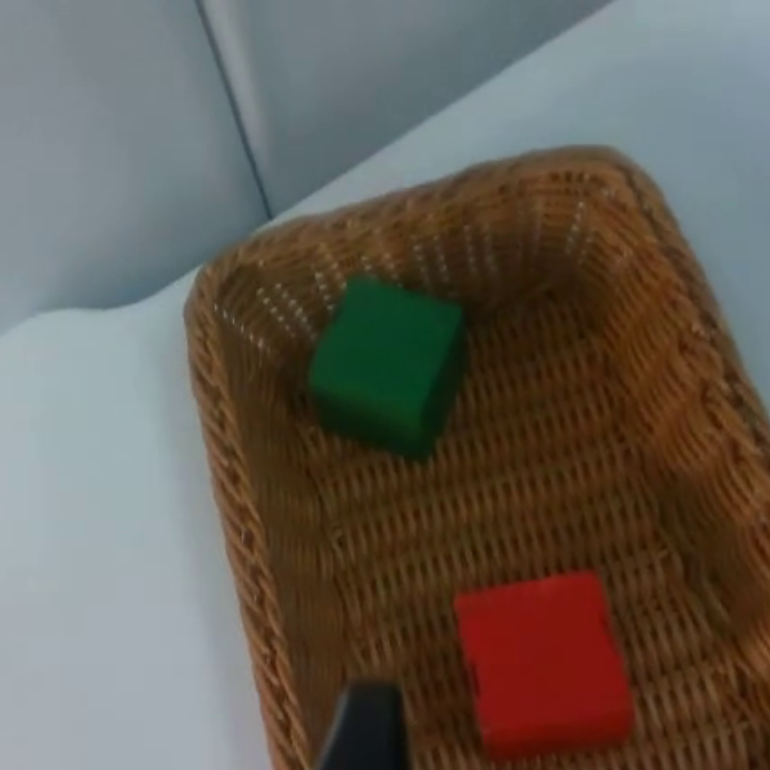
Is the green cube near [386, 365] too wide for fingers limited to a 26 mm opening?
yes
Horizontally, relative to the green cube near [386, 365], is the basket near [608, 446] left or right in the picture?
right
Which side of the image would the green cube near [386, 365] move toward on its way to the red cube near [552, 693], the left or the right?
right
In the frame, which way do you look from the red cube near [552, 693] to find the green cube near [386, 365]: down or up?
up
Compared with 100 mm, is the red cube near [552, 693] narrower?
yes
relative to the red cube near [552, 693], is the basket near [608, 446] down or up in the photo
up
